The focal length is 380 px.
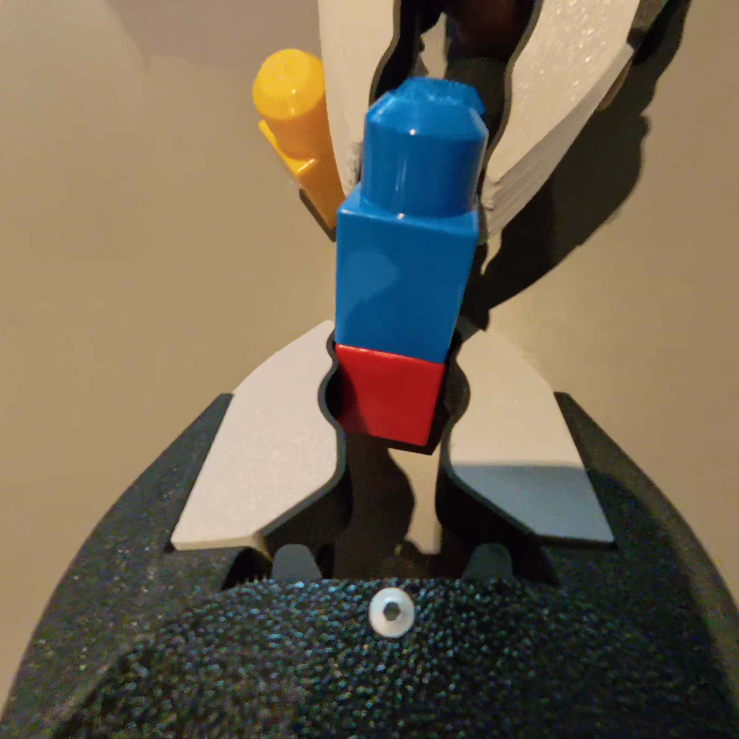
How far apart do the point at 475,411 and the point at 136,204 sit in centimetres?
21.1

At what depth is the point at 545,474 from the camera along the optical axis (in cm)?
7.3

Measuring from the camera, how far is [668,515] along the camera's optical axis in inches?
2.54

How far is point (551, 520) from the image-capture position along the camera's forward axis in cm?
6.5

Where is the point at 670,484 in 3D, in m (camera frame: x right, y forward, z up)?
(0.104, 0.124, -0.039)

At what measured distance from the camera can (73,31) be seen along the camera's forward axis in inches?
9.54

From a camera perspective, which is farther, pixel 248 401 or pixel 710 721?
pixel 248 401

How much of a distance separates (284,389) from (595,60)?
0.354ft

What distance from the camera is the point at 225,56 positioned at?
0.209 metres

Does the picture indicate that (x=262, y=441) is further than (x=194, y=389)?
No

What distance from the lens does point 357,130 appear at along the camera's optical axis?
0.341ft

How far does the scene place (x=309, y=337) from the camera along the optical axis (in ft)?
0.384

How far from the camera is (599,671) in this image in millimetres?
44

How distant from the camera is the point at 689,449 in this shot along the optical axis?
0.407 ft

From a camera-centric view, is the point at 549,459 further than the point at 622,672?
Yes

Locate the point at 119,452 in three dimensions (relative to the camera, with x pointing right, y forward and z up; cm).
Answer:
(-11.2, 18.0, -3.7)

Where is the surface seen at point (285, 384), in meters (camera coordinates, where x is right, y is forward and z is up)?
(-0.021, 0.098, -0.004)

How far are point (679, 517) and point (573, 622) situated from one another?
0.034 m

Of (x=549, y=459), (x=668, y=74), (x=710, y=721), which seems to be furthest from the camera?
(x=668, y=74)

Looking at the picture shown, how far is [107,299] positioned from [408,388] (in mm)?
174

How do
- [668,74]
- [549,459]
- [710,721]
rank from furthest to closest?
[668,74] > [549,459] > [710,721]

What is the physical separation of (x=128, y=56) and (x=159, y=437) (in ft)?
0.740

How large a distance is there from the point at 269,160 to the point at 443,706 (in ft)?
0.699
